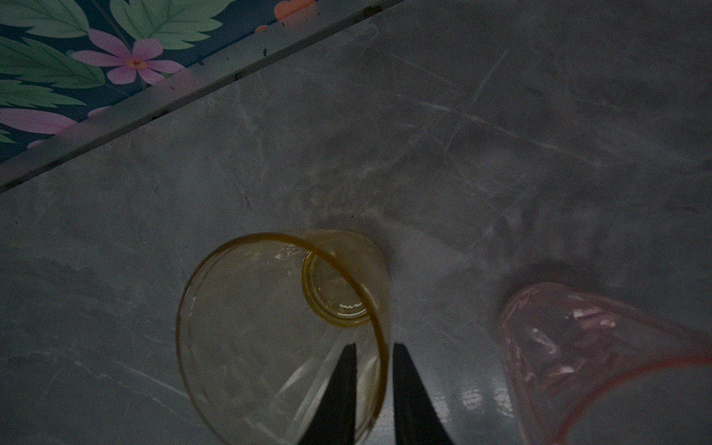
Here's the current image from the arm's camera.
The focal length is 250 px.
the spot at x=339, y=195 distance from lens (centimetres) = 17.6
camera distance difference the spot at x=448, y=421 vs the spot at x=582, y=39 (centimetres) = 2.9
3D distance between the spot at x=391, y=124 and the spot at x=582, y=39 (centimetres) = 11.7
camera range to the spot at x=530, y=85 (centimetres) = 15.0
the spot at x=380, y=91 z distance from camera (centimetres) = 16.7
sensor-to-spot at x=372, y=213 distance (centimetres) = 17.3
